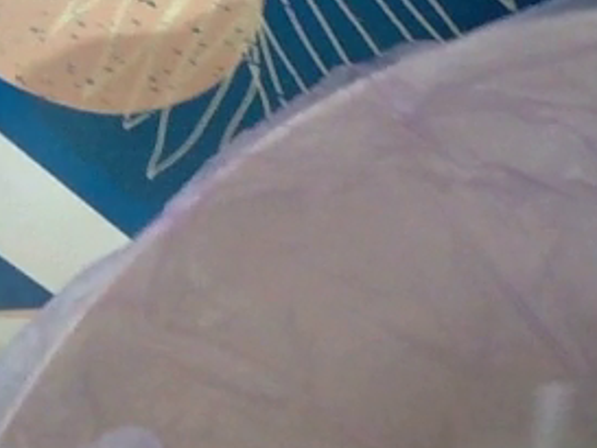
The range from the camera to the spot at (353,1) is 260 mm.
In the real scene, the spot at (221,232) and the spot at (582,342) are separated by 129 mm, point to point.
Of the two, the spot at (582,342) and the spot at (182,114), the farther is the spot at (182,114).
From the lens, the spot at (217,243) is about 246 mm away.
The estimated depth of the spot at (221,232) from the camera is 245 mm.
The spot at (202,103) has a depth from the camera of 331 mm.
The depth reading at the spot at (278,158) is 237 mm.
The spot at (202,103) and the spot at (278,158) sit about 103 mm from each other.
